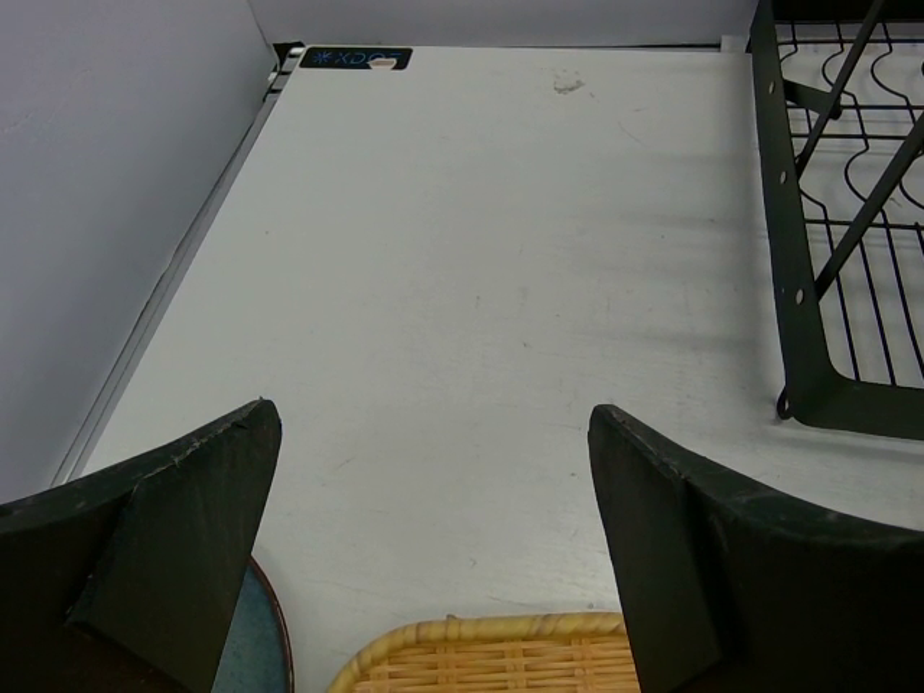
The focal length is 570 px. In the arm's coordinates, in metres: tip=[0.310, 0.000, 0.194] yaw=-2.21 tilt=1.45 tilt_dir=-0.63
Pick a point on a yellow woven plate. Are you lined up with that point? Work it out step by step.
Yellow woven plate: pixel (572, 653)
Going straight down, the gripper lands at: (470, 565)
Gap right in the picture ≈ 0.049 m
Gap up in the picture ≈ -0.044 m
Picture right, in the arm's axes = (cos(yaw), sin(yaw)) = (cos(-2.21), sin(-2.21)) = (-0.597, -0.803)
Picture up, in the arm's axes = (-sin(yaw), cos(yaw)) = (0.803, -0.597)
Move = gap right × picture right + gap up × picture up = 0.049 × (-0.597, -0.803) + (-0.044) × (0.803, -0.597) = (-0.065, -0.013) m
New position = tip + move = (0.310, 0.000) + (-0.065, -0.013) = (0.245, -0.013) m
Length of the move = √((-0.065)² + (-0.013)²) = 0.066 m
Lined up (within 0.02 m)? 0.066 ≥ 0.02, so no
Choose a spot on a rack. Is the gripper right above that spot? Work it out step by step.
Rack: pixel (839, 78)
Going straight down, the gripper lands at: (470, 565)
Gap right in the picture ≈ 0.210 m
Gap up in the picture ≈ 0.224 m
Picture right, in the arm's axes = (cos(yaw), sin(yaw)) = (cos(-2.21), sin(-2.21)) = (-0.597, -0.803)
Picture up, in the arm's axes = (-sin(yaw), cos(yaw)) = (0.803, -0.597)
Move = gap right × picture right + gap up × picture up = 0.210 × (-0.597, -0.803) + 0.224 × (0.803, -0.597) = (0.055, -0.302) m
New position = tip + move = (0.310, 0.000) + (0.055, -0.302) = (0.365, -0.302) m
Length of the move = √(0.055² + (-0.302)²) = 0.307 m
Lined up (within 0.02 m)? 0.307 ≥ 0.02, so no
